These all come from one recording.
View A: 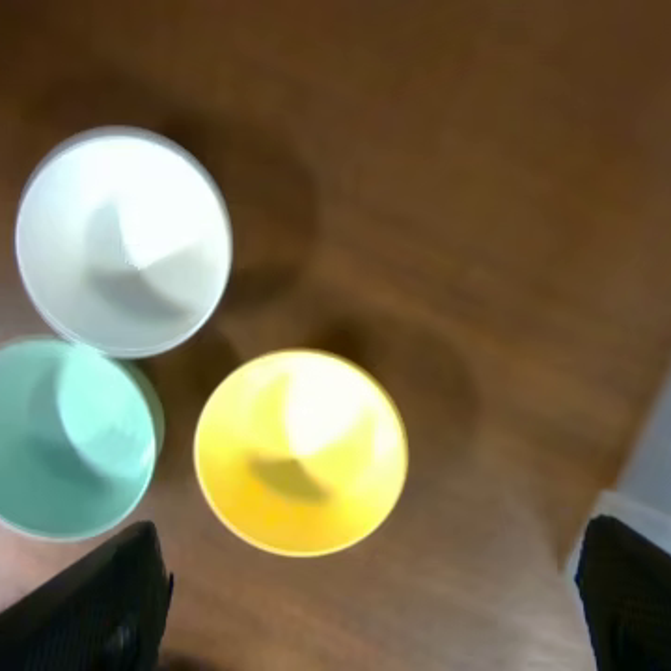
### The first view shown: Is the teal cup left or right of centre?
Left.

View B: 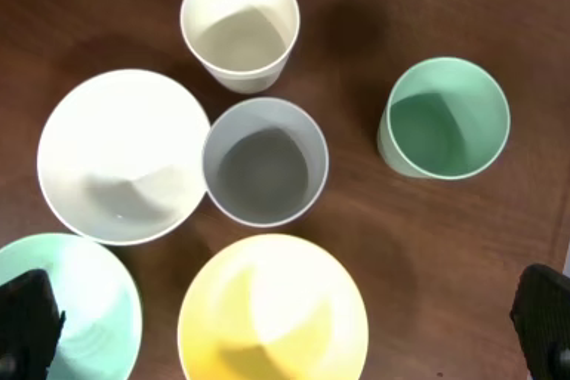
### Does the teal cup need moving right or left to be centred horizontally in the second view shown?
Left.

